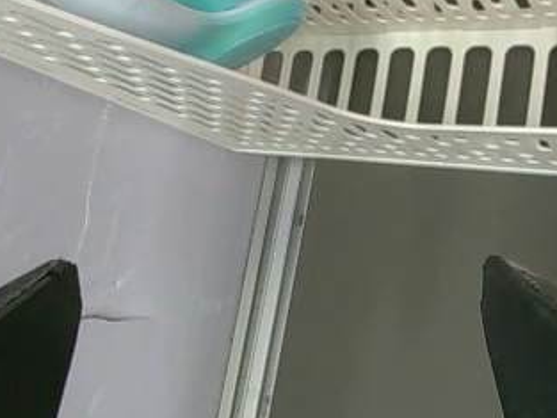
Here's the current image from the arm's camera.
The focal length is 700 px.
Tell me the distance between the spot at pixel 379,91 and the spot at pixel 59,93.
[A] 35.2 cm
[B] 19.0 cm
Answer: [B] 19.0 cm
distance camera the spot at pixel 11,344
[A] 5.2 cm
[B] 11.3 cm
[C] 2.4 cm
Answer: [B] 11.3 cm
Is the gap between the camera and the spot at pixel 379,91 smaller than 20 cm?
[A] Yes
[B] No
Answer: [B] No
